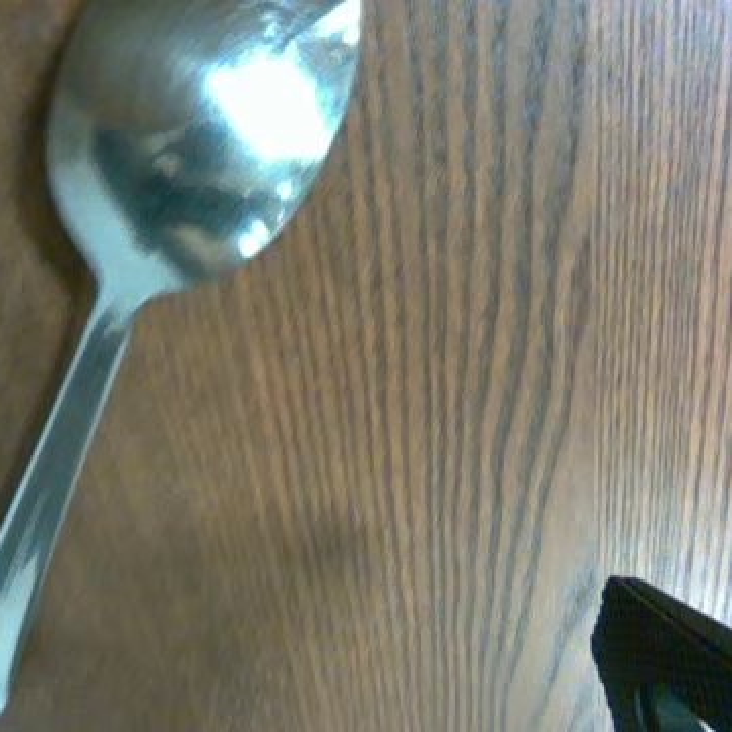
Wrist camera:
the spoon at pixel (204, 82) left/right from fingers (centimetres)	1.1 to the left
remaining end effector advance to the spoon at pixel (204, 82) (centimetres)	4.0
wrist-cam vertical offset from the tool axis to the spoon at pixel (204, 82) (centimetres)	6.8 up
